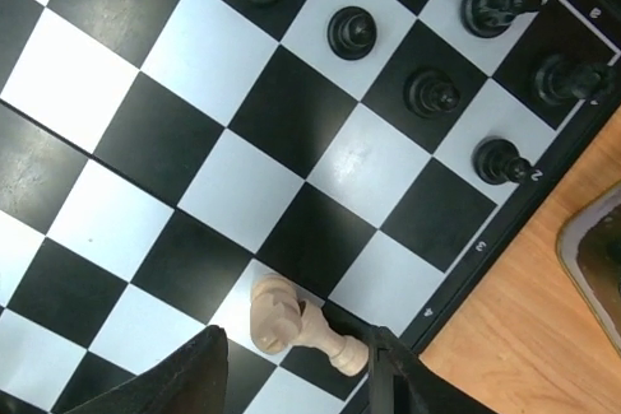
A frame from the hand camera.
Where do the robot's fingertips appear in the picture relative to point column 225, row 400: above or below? above
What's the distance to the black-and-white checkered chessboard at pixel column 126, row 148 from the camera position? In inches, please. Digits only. 7.0
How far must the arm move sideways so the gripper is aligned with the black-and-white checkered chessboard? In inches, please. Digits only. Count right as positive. -2.2
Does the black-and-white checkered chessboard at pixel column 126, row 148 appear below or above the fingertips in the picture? above
